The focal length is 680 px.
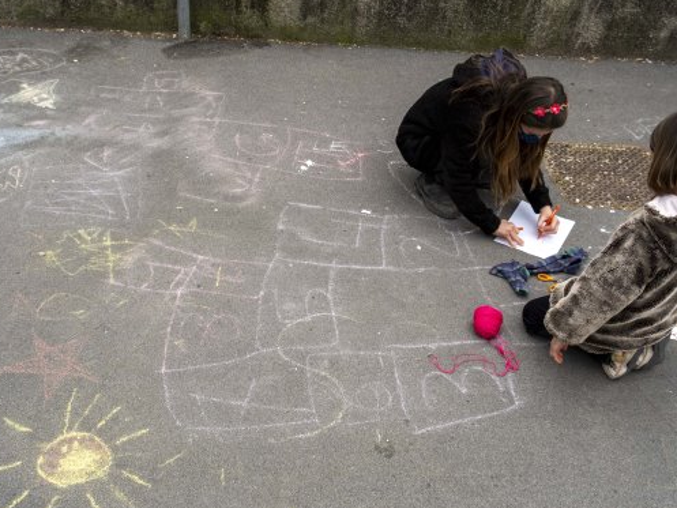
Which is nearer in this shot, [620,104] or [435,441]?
[435,441]

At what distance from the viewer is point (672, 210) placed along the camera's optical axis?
260 cm

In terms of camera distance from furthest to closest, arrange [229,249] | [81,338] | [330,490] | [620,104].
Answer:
[620,104], [229,249], [81,338], [330,490]

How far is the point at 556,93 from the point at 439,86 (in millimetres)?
864

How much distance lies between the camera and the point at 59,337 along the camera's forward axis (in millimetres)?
3100

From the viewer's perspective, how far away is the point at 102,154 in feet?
14.4

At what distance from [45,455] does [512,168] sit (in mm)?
2639

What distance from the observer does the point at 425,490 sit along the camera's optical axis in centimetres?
264

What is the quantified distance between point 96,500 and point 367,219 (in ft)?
7.22

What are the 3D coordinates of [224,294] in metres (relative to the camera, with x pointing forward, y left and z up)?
(3.42, 0.58, -0.21)

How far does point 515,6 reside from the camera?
6228 mm

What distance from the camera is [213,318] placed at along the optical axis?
129 inches

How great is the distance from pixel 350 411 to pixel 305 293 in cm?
78

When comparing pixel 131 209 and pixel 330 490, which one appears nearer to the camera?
pixel 330 490

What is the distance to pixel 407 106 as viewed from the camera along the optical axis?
17.7 ft

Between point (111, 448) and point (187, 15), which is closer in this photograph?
point (111, 448)

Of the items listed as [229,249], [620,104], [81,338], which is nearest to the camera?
[81,338]

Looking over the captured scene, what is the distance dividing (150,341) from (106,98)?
262cm

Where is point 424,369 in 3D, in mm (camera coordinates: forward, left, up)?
(3133, -392, -530)

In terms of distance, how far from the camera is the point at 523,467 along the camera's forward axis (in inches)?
109

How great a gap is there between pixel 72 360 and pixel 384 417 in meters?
1.39

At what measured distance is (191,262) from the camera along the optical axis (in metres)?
3.61

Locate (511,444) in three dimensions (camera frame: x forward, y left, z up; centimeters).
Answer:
(285, -72, -79)
